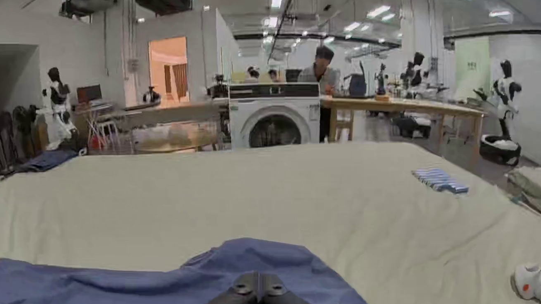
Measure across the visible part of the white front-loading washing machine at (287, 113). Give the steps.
True size ≈ 57.8 cm
Opposite edges: (229, 116), (319, 112)
Apparent size = √((319 − 229)² + (116 − 112)²) = 90 px
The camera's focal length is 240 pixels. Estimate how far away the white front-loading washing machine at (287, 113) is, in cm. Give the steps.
Depth = focal length × true size ÷ apparent size = 240 × 57.8 ÷ 90 = 154.1 cm
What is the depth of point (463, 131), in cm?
335.2
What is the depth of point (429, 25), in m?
4.43
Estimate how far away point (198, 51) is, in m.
5.65
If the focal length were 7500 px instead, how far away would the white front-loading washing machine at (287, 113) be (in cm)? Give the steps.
Depth = focal length × true size ÷ apparent size = 7500 × 57.8 ÷ 90 = 4816.7 cm
